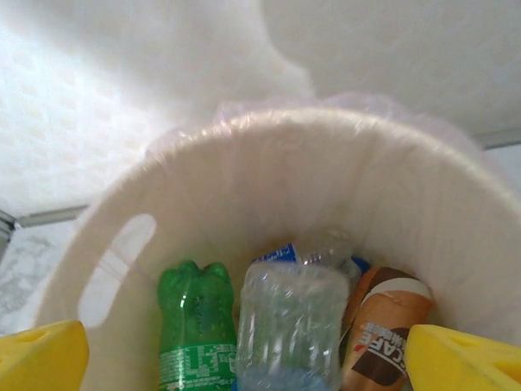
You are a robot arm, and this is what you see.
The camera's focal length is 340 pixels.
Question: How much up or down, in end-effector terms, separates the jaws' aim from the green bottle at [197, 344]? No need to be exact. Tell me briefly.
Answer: You need 4 in down.

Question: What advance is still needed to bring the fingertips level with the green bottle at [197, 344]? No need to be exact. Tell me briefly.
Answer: About 4 in.

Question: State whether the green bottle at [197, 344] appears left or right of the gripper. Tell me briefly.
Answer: left

